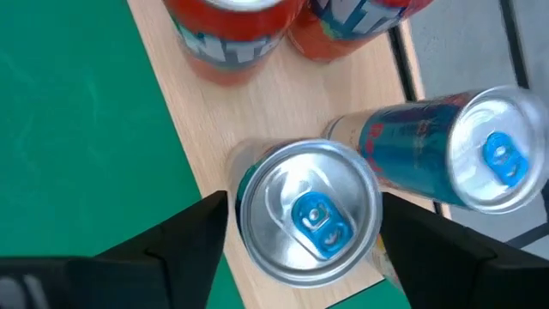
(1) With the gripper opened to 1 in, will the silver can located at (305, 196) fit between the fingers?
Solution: no
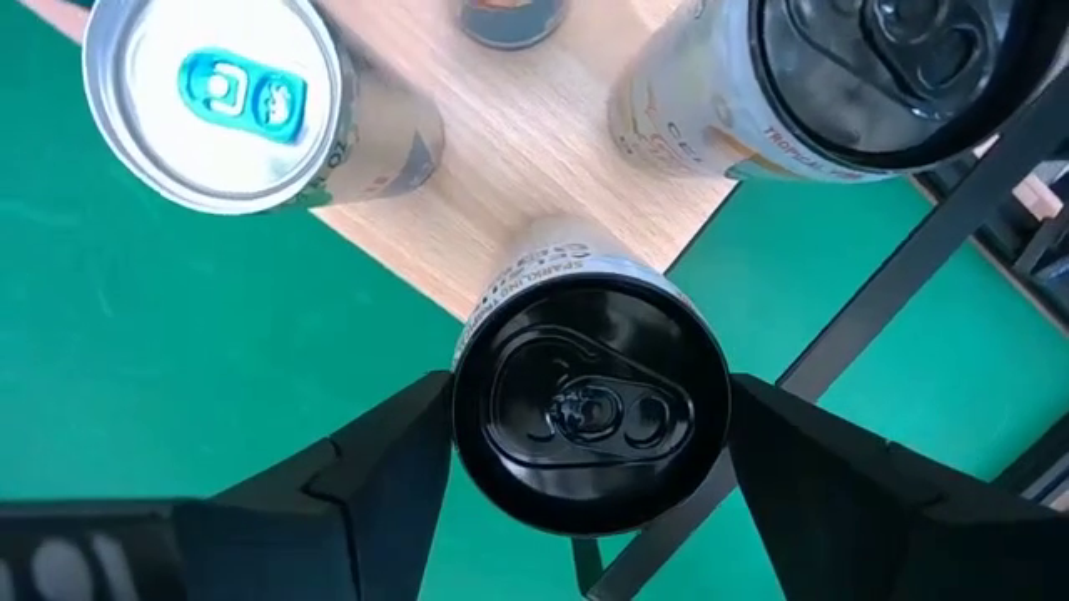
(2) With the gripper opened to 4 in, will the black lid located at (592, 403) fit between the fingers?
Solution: yes
